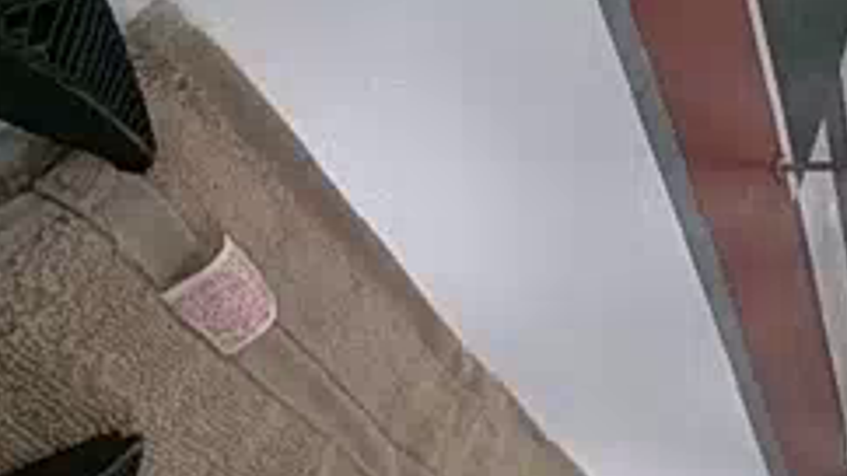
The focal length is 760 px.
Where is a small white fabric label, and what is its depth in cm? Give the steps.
Pixel: (222, 299)
Edges: (198, 327), (258, 273)
Apparent size = √((258 - 198)² + (327 - 273)²) = 81 px
Real size ≈ 2.3 cm
Depth = focal length × real size / apparent size = 760 × 2.3 / 81 = 21.6 cm
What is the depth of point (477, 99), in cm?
29.2
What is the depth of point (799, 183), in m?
3.408
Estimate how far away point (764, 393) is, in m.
3.326
